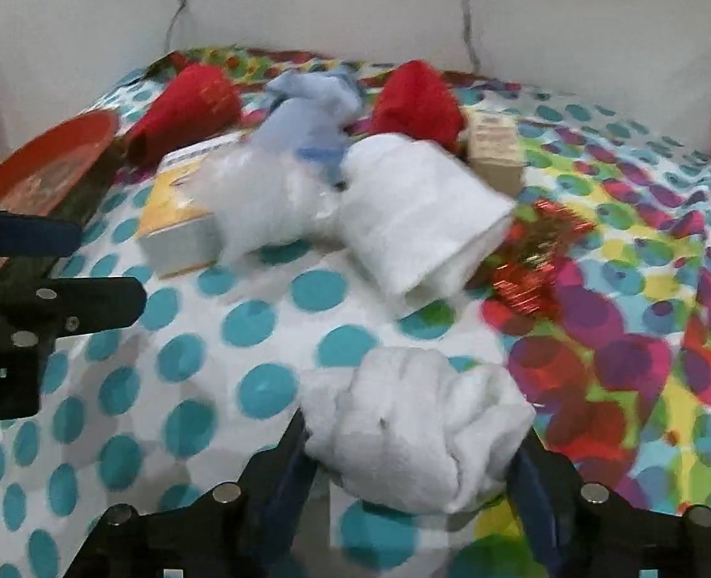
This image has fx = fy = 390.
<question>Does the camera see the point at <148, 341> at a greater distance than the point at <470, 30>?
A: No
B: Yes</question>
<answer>A</answer>
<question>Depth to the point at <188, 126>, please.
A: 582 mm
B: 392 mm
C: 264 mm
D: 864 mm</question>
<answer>C</answer>
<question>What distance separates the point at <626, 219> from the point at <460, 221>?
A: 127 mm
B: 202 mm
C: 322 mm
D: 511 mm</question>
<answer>A</answer>
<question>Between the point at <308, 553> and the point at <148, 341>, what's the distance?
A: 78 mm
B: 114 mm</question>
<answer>B</answer>
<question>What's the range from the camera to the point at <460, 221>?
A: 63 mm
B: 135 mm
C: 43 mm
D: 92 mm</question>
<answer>B</answer>
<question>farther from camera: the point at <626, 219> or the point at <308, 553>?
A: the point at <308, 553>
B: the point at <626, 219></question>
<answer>B</answer>
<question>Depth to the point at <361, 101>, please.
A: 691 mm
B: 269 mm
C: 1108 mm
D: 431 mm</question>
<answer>B</answer>
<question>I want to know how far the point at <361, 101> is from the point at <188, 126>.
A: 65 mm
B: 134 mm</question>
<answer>B</answer>
